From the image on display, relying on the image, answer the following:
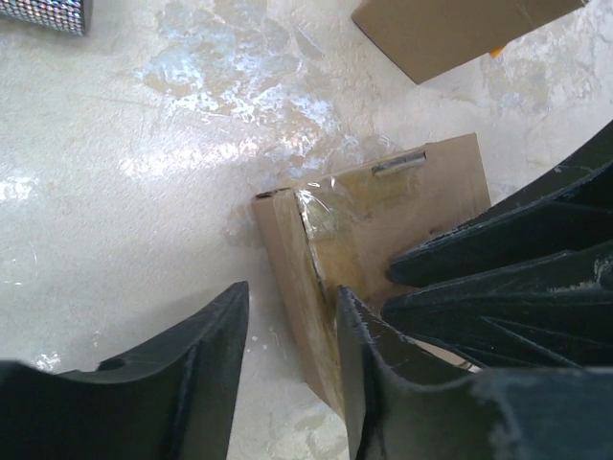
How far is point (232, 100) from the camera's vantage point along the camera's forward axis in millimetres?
192

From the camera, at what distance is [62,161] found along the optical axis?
162 mm

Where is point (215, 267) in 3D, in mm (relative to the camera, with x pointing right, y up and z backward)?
(-49, -18, -190)

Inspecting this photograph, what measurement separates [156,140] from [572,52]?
1.103 ft

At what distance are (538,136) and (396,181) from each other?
0.657 ft

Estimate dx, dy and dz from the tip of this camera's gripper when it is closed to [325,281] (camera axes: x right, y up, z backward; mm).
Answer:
(13, 5, -2)

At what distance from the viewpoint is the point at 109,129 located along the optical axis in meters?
0.17

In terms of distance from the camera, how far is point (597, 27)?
0.32 meters

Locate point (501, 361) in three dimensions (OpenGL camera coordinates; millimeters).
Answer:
(68, -46, -133)

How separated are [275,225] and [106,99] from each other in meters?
0.10

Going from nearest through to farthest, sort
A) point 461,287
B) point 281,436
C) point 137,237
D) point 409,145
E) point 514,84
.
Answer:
1. point 461,287
2. point 137,237
3. point 281,436
4. point 409,145
5. point 514,84

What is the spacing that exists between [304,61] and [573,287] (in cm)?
17.3

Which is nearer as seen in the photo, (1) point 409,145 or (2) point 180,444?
(2) point 180,444

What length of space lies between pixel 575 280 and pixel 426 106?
174 mm

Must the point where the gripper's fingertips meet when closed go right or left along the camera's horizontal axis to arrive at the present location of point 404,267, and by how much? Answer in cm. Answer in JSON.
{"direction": "right", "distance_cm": 4.7}

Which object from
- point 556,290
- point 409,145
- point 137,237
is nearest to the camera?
point 556,290

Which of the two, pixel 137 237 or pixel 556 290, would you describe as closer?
pixel 556 290

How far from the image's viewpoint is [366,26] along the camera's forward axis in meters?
0.22

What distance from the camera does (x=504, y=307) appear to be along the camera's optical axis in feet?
0.38

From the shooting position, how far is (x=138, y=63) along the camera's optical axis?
0.568 feet

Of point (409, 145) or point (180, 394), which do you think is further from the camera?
point (409, 145)

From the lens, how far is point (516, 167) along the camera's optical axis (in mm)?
282

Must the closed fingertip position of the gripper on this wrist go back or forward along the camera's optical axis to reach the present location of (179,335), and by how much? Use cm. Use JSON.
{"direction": "back", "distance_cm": 5.7}

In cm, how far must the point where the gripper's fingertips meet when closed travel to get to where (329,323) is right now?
2.1

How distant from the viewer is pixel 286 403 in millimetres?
207

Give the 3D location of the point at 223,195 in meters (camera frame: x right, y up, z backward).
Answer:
(-0.046, 0.019, -0.191)

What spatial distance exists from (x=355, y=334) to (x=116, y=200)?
133 millimetres
